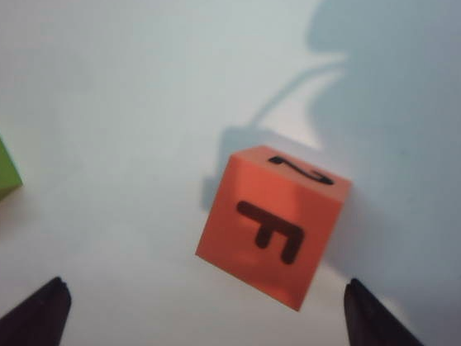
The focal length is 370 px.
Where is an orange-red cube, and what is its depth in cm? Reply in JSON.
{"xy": [273, 227], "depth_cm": 15.5}
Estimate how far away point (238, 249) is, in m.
0.161
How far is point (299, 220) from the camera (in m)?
0.151
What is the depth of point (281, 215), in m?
0.153
